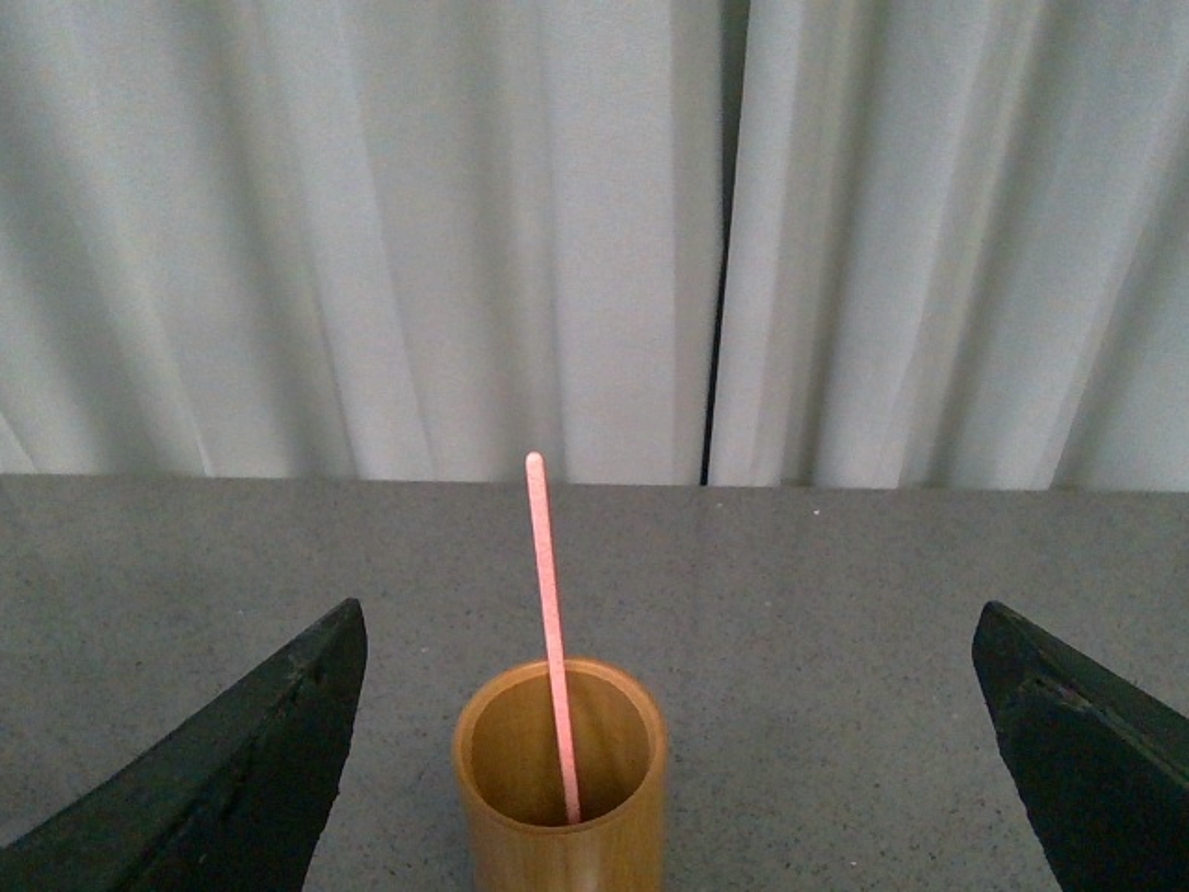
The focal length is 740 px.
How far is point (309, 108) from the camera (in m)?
0.522
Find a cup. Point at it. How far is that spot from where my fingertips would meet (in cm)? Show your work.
Where the fingertips would meet: at (653, 621), depth ≈ 10.0 cm
Cup: at (526, 850), depth ≈ 25.0 cm
Ahead = object depth − fingertip depth = 25.0 − 10.0 = 15.0 cm
Right of the fingertips ≈ -3.1 cm
Down from the fingertips ≈ 11.2 cm
Distance = √(ahead² + right² + down²) = √(15.0² + (-3.1)² + 11.2²) = 19.0 cm
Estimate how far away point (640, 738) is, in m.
0.293
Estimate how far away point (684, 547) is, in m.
0.592
